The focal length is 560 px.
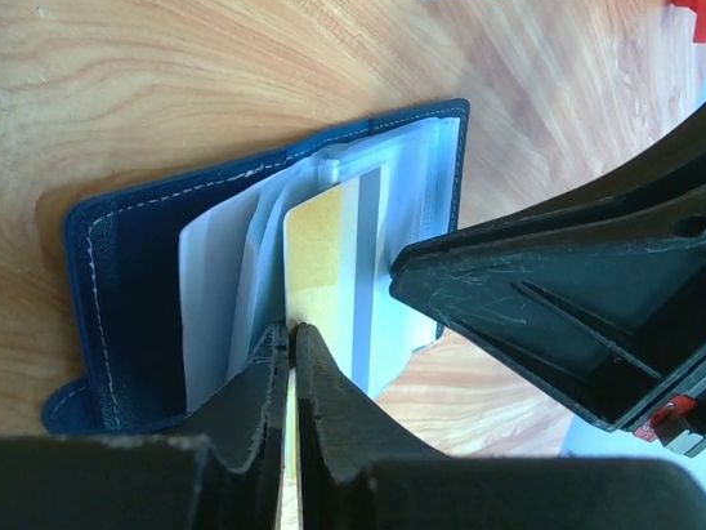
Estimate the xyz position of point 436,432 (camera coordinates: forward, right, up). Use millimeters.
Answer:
(322, 46, -95)

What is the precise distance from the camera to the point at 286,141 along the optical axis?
0.485 ft

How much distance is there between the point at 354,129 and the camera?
0.168 metres

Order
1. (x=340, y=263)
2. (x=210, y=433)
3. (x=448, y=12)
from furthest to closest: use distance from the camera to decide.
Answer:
1. (x=448, y=12)
2. (x=340, y=263)
3. (x=210, y=433)

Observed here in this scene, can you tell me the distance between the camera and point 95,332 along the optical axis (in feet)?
0.369

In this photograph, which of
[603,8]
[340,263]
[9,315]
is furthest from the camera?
[603,8]

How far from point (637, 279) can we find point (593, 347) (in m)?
0.026

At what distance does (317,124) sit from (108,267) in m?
0.072

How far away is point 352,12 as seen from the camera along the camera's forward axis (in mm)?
154

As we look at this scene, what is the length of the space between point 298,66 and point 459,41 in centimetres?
8.7

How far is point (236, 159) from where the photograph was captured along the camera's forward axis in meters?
0.133

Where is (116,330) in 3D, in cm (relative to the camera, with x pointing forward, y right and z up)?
(11.7, -5.2, -1.4)

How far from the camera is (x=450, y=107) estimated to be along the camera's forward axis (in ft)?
0.669

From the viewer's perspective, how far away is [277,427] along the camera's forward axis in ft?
0.271

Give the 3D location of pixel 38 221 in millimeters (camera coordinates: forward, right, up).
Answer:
(98, -59, 8)

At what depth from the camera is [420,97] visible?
7.74 inches

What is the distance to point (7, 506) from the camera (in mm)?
29

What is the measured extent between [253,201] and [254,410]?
64 millimetres

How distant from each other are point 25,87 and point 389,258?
0.403ft

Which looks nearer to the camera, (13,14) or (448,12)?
(13,14)

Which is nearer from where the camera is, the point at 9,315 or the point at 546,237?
the point at 9,315

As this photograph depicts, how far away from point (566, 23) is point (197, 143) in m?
0.234

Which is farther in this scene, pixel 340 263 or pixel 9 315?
pixel 340 263
